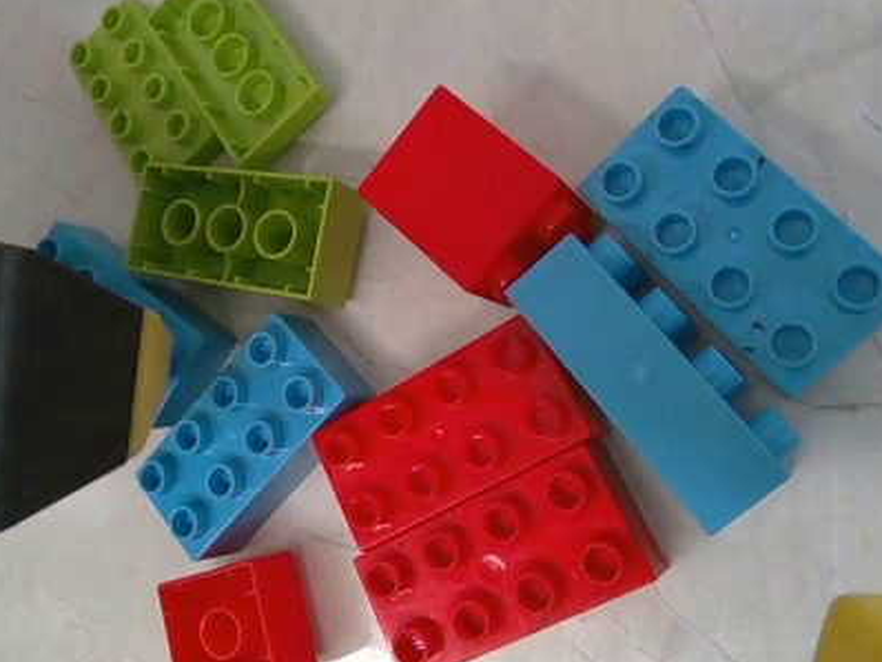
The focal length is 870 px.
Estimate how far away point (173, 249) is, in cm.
25.1
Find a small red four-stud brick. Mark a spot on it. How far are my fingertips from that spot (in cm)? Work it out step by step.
Where the fingertips would meet: pixel (380, 645), depth ≈ 9.3 cm
Small red four-stud brick: pixel (238, 625), depth ≈ 21.7 cm
Forward = object depth - fingertip depth = 21.7 - 9.3 = 12.4 cm
Right of the fingertips ≈ -3.4 cm
Down from the fingertips ≈ 4.2 cm
Total distance = sqrt(forward^2 + right^2 + down^2) = sqrt(12.4^2 + (-3.4)^2 + 4.2^2) = 13.5 cm
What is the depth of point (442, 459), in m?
0.20
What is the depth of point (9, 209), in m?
0.30
